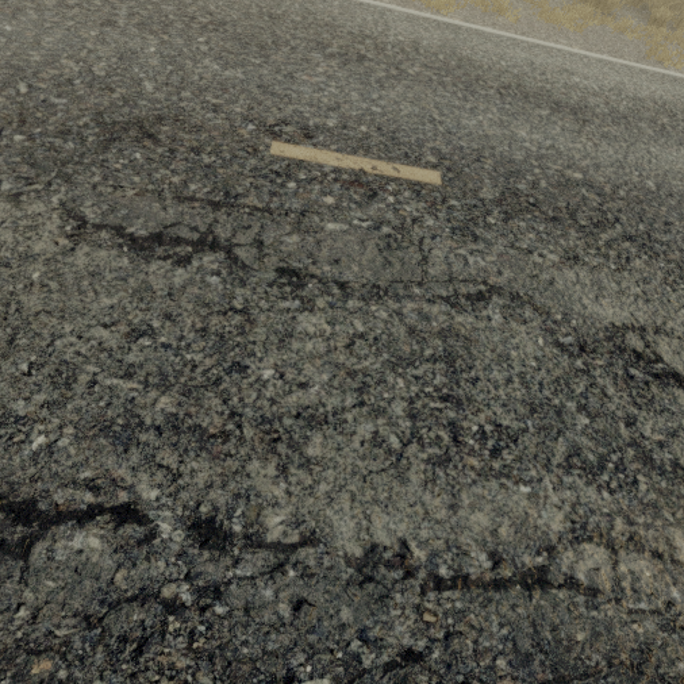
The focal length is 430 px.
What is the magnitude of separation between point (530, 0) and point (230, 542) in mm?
9202

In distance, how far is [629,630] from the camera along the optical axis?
240 centimetres

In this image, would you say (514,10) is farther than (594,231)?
Yes

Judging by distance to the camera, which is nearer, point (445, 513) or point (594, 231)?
point (445, 513)

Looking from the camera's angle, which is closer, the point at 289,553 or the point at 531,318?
the point at 289,553

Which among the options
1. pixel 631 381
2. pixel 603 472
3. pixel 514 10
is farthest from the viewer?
pixel 514 10

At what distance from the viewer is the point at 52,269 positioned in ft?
8.49

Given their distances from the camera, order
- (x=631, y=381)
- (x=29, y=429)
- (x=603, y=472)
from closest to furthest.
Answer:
(x=29, y=429)
(x=603, y=472)
(x=631, y=381)

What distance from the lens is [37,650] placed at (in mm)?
1866

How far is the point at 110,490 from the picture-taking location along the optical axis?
2156 mm

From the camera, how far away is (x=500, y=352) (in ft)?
9.88

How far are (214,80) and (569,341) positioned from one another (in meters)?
3.77

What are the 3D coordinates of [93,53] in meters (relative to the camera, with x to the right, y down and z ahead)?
(-2.22, -2.59, 3.65)

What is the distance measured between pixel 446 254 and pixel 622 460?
179 centimetres

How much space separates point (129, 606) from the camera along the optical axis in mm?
1991

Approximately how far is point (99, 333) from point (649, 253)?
443cm

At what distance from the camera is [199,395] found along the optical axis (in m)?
2.45

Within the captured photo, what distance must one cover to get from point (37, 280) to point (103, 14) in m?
3.25

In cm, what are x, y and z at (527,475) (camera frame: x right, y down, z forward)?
(110, 78, 265)

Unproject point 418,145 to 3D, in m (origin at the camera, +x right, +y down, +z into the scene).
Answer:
(0.71, -1.85, 3.95)

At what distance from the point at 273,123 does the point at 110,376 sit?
2.56m

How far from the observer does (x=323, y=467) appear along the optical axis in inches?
95.4

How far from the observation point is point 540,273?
3448mm
